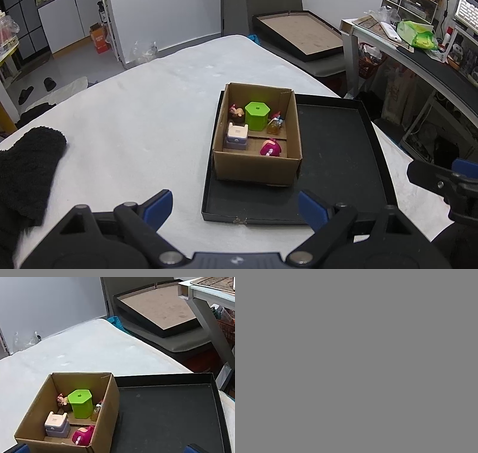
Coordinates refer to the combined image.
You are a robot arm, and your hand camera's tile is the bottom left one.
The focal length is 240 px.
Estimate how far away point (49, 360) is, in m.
0.796
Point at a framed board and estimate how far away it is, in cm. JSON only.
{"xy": [160, 305], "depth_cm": 95.2}
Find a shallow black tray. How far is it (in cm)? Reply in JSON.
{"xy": [167, 433], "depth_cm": 47.1}
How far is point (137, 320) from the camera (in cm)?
89.0
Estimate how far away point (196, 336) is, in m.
0.804
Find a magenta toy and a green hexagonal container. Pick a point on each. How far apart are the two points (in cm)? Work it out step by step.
Magenta toy: pixel (83, 434), depth ≈ 44.0 cm
Green hexagonal container: pixel (81, 403), depth ≈ 50.2 cm
Difference in the image plane ≈ 5.6 cm
Depth difference = 50.2 − 44.0 = 6.2 cm
Distance = √(difference in the image plane² + depth difference²) = √(5.6² + 6.2²) = 8.4 cm
